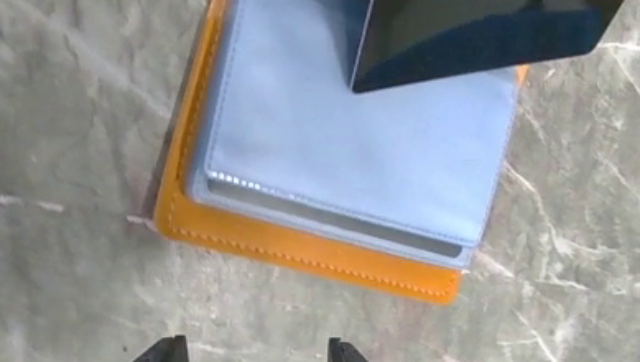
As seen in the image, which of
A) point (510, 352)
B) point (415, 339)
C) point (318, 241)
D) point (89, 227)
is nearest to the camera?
point (89, 227)

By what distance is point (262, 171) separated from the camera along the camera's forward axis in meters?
0.19

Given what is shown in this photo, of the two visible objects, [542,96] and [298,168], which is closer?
[298,168]

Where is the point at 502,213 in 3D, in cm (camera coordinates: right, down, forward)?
(6.2, 1.1, 24.5)

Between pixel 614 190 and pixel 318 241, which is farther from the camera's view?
pixel 614 190

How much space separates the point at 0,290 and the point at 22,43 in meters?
0.06

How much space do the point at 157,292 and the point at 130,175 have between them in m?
0.03

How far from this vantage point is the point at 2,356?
17.5cm

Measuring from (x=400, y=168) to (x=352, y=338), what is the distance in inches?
2.26

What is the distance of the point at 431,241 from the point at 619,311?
11.0 cm

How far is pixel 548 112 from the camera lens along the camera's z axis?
248 millimetres

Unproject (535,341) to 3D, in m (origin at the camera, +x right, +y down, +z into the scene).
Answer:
(0.079, 0.059, 0.260)

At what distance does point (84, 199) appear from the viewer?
0.592 feet

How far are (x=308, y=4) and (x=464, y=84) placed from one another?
0.05 m

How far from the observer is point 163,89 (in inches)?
7.36

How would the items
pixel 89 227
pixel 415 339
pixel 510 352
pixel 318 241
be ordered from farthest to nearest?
pixel 510 352, pixel 415 339, pixel 318 241, pixel 89 227

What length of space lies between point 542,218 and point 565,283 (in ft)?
0.10

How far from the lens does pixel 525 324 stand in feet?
0.84

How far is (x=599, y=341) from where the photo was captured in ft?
0.91

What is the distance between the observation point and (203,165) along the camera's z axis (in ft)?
0.59

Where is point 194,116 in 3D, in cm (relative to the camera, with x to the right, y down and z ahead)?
(-3.3, -1.6, 18.7)

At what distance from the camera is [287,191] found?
19.3cm

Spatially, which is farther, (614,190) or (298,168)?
(614,190)
